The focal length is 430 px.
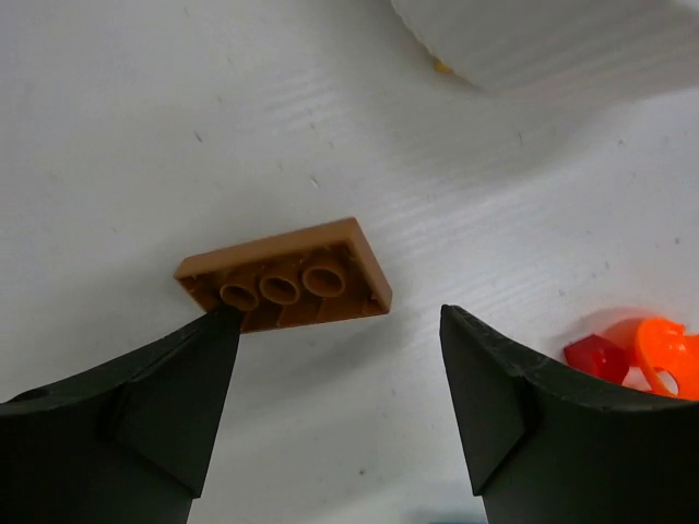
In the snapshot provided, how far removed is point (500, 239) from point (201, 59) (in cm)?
12.8

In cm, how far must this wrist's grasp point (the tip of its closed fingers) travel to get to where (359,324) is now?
2.1

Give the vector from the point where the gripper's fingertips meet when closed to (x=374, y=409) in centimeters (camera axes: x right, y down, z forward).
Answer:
(1.5, 4.2, 2.6)

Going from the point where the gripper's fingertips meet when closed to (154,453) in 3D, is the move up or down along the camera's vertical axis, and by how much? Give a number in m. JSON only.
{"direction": "down", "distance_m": 0.023}

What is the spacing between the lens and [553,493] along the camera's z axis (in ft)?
0.226

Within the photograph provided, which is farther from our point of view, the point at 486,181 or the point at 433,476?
the point at 433,476

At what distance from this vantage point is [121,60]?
0.138 meters

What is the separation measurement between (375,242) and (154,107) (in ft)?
0.294

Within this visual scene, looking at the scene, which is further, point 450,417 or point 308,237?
point 450,417

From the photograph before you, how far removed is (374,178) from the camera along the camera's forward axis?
0.158 metres

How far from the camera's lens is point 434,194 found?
16.3cm

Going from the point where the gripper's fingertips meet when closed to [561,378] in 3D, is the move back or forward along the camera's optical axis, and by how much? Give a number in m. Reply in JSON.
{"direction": "back", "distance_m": 0.068}

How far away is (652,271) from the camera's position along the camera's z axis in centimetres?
18.5

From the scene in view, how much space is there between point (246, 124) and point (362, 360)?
9.9 cm

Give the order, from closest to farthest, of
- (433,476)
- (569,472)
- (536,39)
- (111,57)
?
(569,472)
(536,39)
(111,57)
(433,476)

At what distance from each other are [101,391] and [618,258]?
19.3 centimetres

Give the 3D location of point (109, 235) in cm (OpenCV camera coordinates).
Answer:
(-8.4, -1.1, 14.7)

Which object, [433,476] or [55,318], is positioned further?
[433,476]

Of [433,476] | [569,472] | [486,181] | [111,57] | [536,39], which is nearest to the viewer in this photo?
[569,472]

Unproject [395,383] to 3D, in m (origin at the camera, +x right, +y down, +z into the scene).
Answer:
(0.018, 0.047, 0.175)

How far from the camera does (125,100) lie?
0.141 meters

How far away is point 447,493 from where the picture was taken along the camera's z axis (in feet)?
0.621

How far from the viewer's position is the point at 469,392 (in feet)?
0.374

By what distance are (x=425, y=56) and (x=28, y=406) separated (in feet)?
0.499

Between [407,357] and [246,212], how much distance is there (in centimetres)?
8.5

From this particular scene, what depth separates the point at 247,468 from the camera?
0.171m

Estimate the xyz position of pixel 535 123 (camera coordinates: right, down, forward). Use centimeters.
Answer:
(7.1, -5.6, 16.4)
